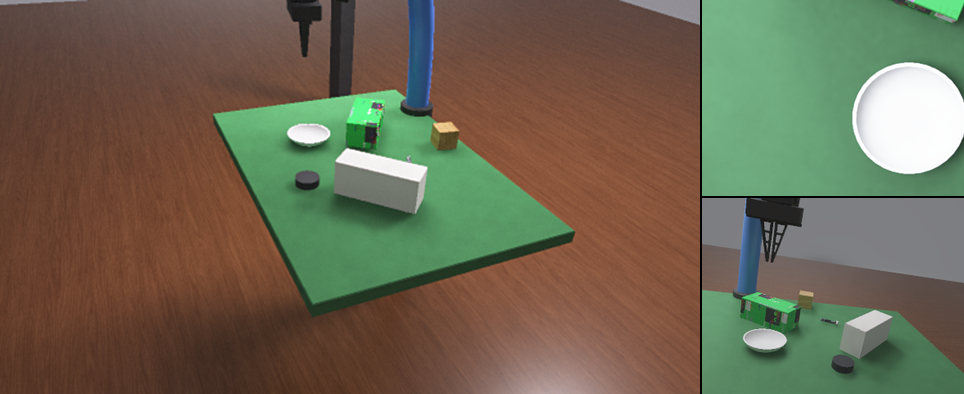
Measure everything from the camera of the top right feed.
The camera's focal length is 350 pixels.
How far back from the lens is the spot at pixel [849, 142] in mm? In camera coordinates, the spot at pixel [849, 142] has a depth of 344 millimeters.
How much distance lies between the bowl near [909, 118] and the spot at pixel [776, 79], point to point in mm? The 3D distance between the bowl near [909, 118] and the spot at pixel [776, 79] comes to 130 millimeters.
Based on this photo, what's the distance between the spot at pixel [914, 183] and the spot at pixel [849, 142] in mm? A straight line from the spot at pixel [914, 183] to the spot at pixel [849, 142] would be 75 millimeters long.
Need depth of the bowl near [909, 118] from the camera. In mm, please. The camera sees the bowl near [909, 118] at a depth of 324 millimeters.
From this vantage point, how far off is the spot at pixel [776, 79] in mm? Seen from the camera, the spot at pixel [776, 79] lies at a depth of 350 millimeters.
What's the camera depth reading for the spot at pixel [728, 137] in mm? Looking through the camera, the spot at pixel [728, 137] is about 369 millimeters away.
